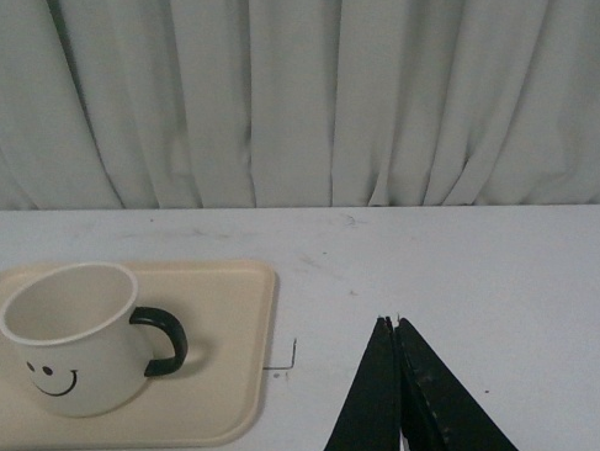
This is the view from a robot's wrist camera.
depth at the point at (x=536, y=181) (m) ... 0.618
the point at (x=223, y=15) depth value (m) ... 0.492
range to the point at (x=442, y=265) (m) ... 0.547
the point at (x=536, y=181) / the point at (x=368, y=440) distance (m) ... 0.634
